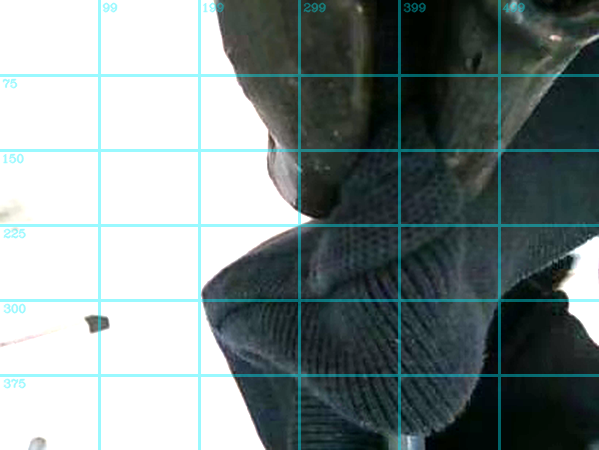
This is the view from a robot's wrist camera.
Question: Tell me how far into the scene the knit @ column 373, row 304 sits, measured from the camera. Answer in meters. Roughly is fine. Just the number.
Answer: 0.06

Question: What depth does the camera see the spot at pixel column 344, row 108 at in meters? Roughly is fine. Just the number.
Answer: 0.06

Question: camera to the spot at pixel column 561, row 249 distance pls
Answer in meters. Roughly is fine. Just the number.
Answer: 0.12

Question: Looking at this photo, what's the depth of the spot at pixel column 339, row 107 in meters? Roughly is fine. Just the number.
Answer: 0.06

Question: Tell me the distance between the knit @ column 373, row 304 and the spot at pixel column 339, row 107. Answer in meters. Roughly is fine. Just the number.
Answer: 0.02

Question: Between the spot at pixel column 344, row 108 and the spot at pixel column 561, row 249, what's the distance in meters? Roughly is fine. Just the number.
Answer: 0.08

